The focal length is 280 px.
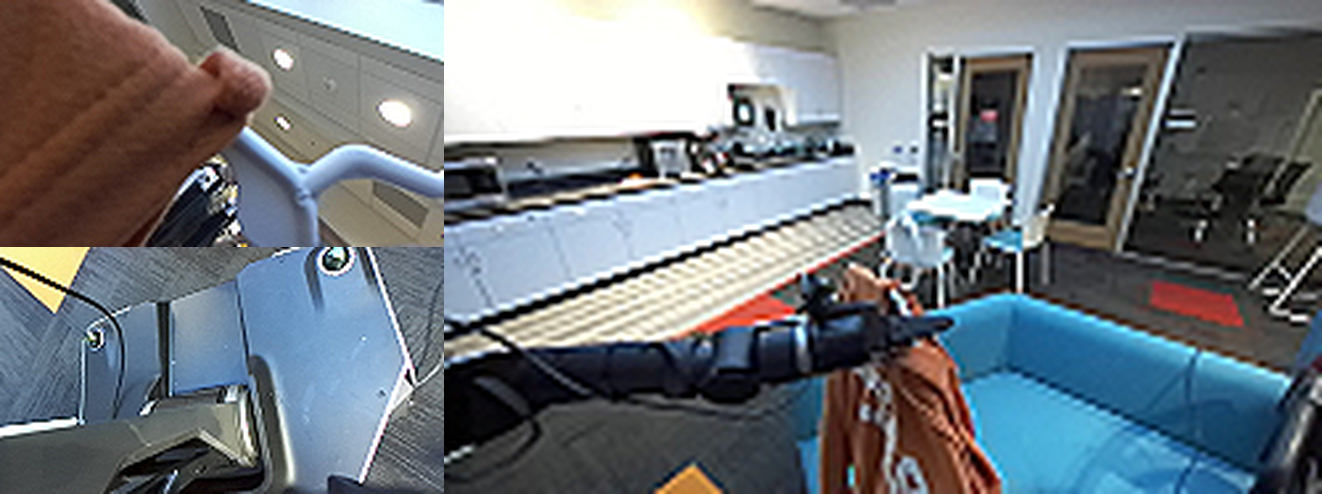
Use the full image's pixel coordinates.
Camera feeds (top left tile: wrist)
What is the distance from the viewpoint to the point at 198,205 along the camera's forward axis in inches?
49.42

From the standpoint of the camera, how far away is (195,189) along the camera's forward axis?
4.061ft

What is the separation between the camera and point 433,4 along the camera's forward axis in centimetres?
162.7

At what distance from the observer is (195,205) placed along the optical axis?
1.244 m

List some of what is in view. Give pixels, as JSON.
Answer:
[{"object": "hanger", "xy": [331, 180]}]
